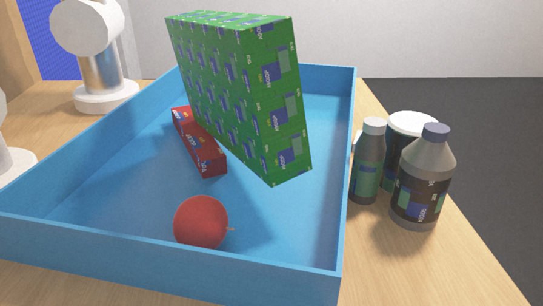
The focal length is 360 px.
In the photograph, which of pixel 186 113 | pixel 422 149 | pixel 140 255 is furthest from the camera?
pixel 186 113

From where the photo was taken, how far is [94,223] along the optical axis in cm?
48.3

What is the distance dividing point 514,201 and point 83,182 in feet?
7.132

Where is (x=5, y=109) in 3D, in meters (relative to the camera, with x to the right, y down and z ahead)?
(-0.349, -0.057, 0.476)

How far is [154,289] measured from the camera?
1.299 ft

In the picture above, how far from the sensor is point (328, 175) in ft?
1.908

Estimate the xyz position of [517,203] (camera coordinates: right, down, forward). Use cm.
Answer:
(133.8, 27.5, 197.4)

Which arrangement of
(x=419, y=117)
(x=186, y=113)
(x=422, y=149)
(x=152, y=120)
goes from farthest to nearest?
1. (x=152, y=120)
2. (x=186, y=113)
3. (x=419, y=117)
4. (x=422, y=149)

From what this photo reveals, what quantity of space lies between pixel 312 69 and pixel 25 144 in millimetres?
600

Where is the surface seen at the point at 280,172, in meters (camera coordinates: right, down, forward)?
(0.010, 0.023, 0.426)

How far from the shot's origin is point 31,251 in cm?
41.0

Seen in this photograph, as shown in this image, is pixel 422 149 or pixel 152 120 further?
pixel 152 120

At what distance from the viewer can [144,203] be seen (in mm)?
520

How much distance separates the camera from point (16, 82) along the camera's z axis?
848mm

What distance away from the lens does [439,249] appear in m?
0.453

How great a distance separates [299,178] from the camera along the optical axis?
574 mm

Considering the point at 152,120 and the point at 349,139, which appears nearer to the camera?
the point at 349,139

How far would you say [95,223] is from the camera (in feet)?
1.583

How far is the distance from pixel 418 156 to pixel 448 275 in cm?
14.1

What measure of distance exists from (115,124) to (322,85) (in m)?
0.466

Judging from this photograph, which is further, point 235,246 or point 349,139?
point 349,139

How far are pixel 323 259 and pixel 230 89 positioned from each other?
0.230 metres

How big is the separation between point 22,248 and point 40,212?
0.082 m
